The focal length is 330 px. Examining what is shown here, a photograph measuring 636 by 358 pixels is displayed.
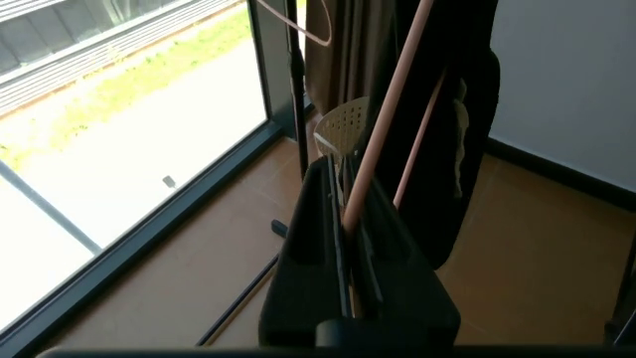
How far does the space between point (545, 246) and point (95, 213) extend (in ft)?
5.83

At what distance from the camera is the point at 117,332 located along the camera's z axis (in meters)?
1.14

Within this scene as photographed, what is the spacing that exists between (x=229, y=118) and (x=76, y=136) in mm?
641

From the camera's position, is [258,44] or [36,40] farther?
[258,44]

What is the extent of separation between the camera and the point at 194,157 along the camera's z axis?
4.963 feet

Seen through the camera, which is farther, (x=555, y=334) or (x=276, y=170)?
(x=276, y=170)

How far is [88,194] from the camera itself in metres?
1.21

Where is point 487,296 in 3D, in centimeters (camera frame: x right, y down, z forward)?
(62.3, 42.6, 115.5)

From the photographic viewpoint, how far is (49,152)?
3.446 ft

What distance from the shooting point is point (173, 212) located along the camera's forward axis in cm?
140.2

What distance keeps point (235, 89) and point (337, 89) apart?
50.1 cm

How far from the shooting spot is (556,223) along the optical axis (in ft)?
4.36

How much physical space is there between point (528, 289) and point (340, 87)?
1.19 meters

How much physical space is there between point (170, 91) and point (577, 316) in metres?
1.70

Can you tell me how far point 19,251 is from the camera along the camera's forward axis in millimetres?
1104

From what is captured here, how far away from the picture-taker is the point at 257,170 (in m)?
1.63

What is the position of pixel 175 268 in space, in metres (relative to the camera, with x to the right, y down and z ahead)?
(-0.560, 0.358, 1.293)

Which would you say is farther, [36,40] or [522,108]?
[522,108]

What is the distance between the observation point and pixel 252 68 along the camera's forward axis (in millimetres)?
1555

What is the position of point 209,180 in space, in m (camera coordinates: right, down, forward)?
(-0.493, 0.007, 1.511)

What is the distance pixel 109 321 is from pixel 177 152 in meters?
0.70
